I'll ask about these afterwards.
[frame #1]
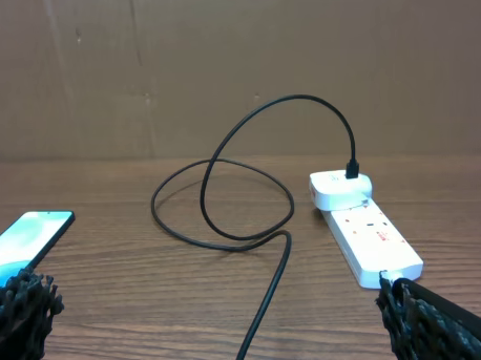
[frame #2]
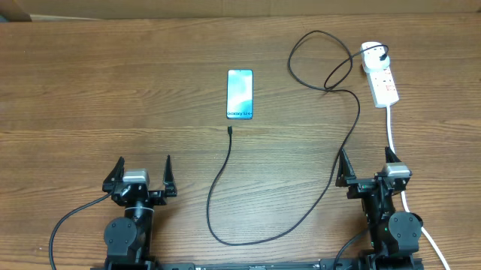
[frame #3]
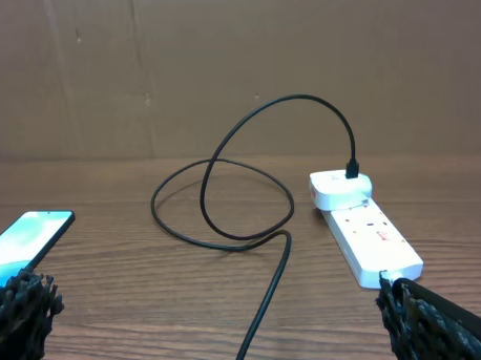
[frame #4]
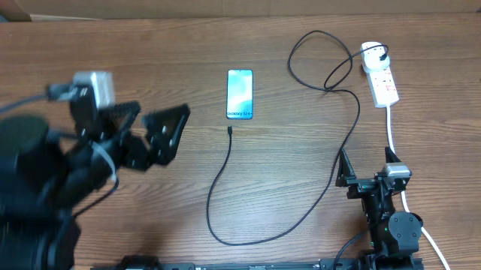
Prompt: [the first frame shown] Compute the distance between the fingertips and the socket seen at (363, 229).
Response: 12.3 in

